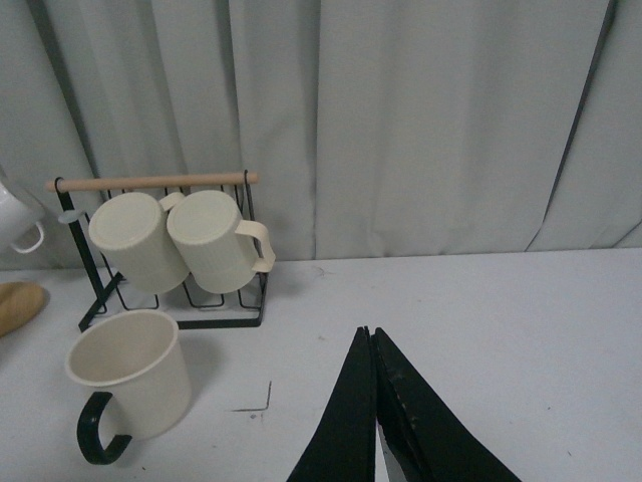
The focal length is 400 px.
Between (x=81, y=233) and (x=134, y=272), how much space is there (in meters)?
0.117

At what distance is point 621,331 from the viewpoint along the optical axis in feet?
1.575

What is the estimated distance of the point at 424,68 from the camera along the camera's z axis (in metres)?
0.448

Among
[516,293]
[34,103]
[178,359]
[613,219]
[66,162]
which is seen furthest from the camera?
[613,219]

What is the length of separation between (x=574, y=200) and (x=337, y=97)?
0.375 metres

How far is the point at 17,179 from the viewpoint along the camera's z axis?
1.672 ft

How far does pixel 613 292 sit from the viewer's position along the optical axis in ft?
1.796

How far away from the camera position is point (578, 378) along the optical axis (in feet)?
1.381

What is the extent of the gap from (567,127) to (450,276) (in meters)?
0.244

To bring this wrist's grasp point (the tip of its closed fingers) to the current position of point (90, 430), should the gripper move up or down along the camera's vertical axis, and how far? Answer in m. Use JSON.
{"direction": "down", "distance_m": 0.117}

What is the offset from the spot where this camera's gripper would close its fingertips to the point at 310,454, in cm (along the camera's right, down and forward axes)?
(-1.0, 1.0, -3.9)

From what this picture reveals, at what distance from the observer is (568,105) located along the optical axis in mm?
474

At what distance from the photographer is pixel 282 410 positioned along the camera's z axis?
1.285 ft

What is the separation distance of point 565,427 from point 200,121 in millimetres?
499

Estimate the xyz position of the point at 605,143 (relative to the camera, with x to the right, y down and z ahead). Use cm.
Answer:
(36.4, -13.2, 50.7)

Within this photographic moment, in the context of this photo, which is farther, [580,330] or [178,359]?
[580,330]

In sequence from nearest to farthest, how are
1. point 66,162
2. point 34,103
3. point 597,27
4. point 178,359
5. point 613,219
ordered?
point 178,359
point 597,27
point 34,103
point 66,162
point 613,219

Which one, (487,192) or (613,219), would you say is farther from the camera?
(613,219)

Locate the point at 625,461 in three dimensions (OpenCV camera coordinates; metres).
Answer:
(0.262, 0.186, 0.342)

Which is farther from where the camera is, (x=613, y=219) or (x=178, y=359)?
(x=613, y=219)

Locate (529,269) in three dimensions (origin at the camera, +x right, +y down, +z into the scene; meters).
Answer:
(0.313, 0.036, 0.599)

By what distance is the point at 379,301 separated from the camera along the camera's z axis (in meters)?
0.539

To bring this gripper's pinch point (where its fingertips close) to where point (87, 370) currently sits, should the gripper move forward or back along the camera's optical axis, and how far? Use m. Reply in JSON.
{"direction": "forward", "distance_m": 0.249}

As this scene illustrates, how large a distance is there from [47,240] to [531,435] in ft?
2.170

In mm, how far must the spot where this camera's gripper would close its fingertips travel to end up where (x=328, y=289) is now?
467

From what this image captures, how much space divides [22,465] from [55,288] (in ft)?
0.957

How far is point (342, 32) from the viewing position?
415mm
